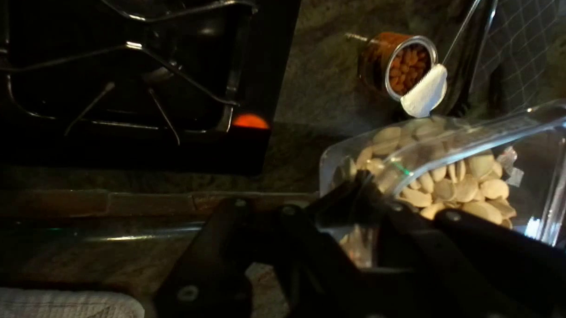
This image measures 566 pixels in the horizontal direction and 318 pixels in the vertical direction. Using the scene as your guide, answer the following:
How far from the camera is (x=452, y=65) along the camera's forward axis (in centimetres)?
54.2

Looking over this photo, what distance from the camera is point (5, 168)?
1.204 feet

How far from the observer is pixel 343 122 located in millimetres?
523

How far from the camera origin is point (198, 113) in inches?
16.26

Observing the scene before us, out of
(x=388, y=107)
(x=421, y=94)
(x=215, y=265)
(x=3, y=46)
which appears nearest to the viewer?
(x=215, y=265)

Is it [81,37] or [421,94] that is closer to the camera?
[81,37]

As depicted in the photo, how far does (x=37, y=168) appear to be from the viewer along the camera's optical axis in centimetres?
38.1

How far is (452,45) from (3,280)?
0.596 m

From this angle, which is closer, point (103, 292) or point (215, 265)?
point (215, 265)

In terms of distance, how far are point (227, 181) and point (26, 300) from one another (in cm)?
26.9

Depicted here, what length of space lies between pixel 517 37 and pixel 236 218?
2.091 feet

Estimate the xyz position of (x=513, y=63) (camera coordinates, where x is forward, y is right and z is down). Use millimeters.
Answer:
(578, 394, -163)

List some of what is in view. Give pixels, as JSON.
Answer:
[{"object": "container", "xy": [491, 142]}]

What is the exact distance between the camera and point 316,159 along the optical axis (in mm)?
532

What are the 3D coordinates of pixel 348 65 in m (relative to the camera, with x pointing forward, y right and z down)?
(0.481, 0.092, -0.132)

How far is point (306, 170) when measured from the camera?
1.752 feet

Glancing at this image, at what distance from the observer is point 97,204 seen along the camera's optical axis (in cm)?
41.8

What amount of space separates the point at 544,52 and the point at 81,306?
0.759m
